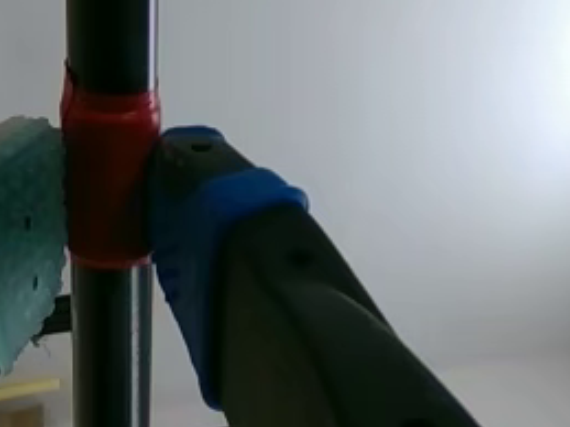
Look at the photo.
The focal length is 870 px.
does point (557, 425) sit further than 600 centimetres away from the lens No
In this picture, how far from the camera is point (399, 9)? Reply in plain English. The camera sees point (399, 9) at a depth of 60.8 inches.
